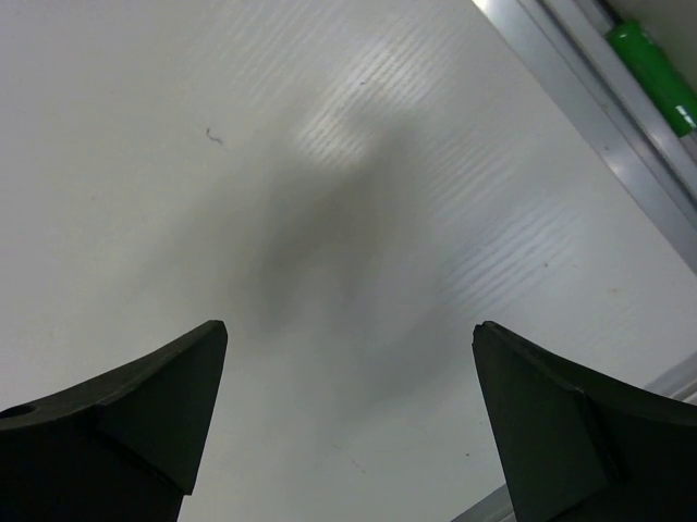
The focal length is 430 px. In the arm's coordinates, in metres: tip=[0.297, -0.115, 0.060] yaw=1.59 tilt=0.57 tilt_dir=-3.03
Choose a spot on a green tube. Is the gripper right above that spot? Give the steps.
Green tube: at (664, 84)
Going straight down, the gripper lands at: (358, 266)
Error right in the picture ≈ 0.158 m
Error up in the picture ≈ 0.090 m
Picture right, in the arm's axes = (cos(yaw), sin(yaw)) = (cos(1.59), sin(1.59)) = (-0.019, 1.000)
Picture up, in the arm's axes = (-sin(yaw), cos(yaw)) = (-1.000, -0.019)
Move = error right × picture right + error up × picture up = 0.158 × (-0.019, 1.000) + 0.090 × (-1.000, -0.019) = (-0.093, 0.156) m
Target = tip + move = (0.297, -0.115) + (-0.093, 0.156) = (0.204, 0.041) m
Distance to move = √((-0.093)² + 0.156²) = 0.182 m
Lined up (within 0.02 m)? 0.182 ≥ 0.02, so no
